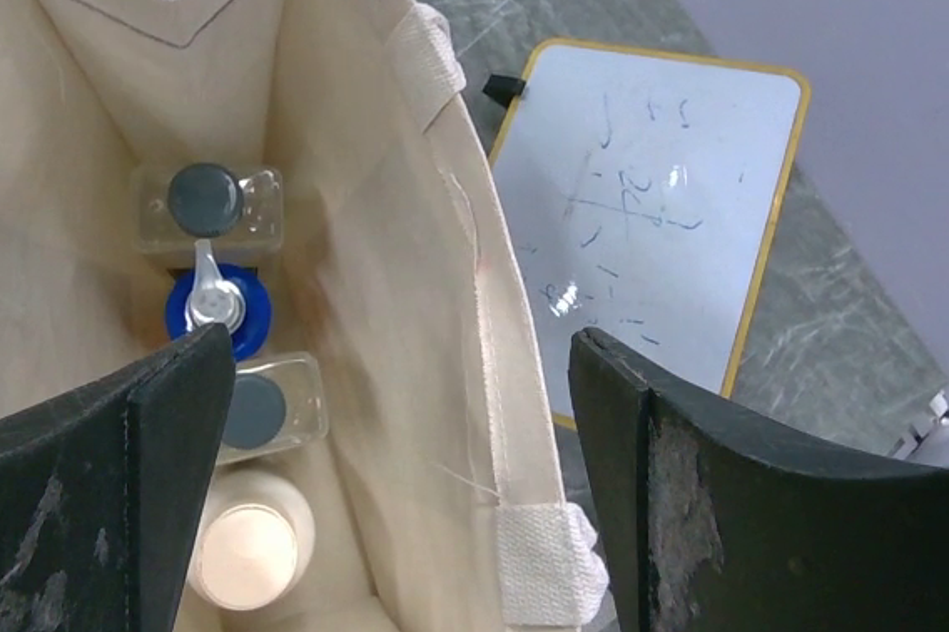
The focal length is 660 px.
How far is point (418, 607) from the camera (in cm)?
35.6
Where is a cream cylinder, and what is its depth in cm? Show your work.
Pixel: (253, 554)
Endpoints: (238, 611), (271, 474)
Apparent span = √((271 − 238)² + (611 − 474)²) = 141 px
Physical span ≈ 6.6 cm
Depth = focal length × physical span / apparent span = 660 × 6.6 / 141 = 30.9 cm
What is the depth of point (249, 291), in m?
0.346
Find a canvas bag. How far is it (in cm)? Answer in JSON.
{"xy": [40, 74], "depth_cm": 26.3}
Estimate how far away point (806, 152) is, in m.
0.622
